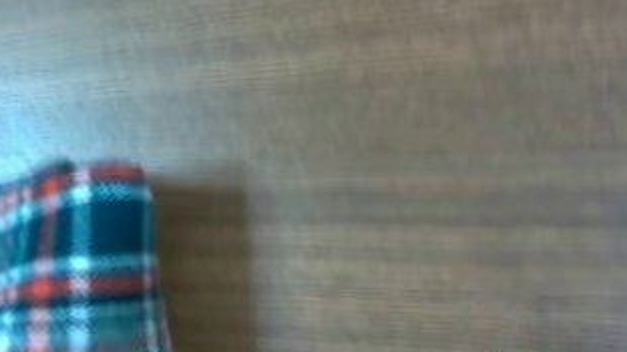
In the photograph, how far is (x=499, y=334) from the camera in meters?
0.23

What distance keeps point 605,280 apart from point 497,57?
0.08 metres

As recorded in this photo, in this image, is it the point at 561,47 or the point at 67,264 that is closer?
the point at 67,264

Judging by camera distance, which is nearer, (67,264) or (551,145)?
(67,264)

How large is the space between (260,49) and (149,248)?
8.9 centimetres

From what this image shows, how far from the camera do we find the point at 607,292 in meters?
0.22

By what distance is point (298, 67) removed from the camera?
24.3 cm

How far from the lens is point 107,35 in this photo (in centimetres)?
25.7

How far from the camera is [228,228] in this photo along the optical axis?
0.799 ft

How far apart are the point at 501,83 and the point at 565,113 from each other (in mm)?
22

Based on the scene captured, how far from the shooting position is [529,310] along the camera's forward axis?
0.23 metres

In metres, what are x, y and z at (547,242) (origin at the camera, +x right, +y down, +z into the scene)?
(0.072, 0.021, 0.226)

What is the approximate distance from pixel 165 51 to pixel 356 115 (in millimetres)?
79

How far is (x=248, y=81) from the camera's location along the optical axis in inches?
9.66

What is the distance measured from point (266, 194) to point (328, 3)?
7.4 centimetres

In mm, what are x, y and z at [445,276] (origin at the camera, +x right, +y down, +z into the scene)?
(42, 33, 230)

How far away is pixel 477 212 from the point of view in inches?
9.03

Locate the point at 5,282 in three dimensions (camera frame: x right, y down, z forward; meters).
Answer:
(-0.096, 0.034, 0.191)

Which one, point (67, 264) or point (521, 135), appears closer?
point (67, 264)

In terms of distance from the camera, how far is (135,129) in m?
0.25
